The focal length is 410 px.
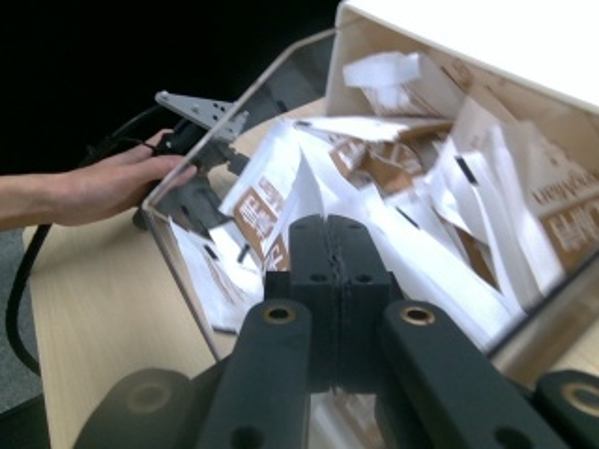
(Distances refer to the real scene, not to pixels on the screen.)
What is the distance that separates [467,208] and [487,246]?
13mm

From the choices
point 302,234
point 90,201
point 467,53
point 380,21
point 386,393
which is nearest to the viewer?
point 386,393

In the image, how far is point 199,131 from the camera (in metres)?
0.360

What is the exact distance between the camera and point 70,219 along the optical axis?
0.367m

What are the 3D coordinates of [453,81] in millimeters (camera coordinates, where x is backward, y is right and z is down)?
(-154, 58, -54)

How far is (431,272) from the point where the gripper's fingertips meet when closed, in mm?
31

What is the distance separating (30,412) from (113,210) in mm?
247

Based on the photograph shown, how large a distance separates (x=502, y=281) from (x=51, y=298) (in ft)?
1.368

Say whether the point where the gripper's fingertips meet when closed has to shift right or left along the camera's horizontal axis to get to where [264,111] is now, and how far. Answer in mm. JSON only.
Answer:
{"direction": "left", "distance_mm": 21}

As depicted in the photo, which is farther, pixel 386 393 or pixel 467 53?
pixel 467 53

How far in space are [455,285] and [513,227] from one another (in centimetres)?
2.7

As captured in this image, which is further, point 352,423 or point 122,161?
point 122,161

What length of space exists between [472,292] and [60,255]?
449mm

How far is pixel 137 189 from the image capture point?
369 mm

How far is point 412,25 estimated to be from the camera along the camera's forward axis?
0.144 m

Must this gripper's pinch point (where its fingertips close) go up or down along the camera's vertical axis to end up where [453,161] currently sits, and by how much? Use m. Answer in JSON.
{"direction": "up", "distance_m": 0.026}

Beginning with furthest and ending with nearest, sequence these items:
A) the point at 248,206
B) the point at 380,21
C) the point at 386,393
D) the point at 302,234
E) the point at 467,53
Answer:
the point at 248,206, the point at 380,21, the point at 467,53, the point at 302,234, the point at 386,393

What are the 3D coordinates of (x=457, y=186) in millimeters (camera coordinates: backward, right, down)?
(-127, 49, -12)

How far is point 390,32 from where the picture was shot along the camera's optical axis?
161 mm

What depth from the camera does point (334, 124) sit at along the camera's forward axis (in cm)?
16.6

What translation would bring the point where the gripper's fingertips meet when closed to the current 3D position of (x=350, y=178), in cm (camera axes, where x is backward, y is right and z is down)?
(-4.0, 1.3, -2.3)

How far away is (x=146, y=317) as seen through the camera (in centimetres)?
37.1

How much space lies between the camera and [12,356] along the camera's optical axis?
3.754 feet

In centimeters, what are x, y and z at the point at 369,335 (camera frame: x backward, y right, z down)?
(-8.2, 1.4, 2.2)

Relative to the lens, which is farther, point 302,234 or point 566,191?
point 566,191

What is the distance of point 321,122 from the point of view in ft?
0.565

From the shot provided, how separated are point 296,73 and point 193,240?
85 millimetres
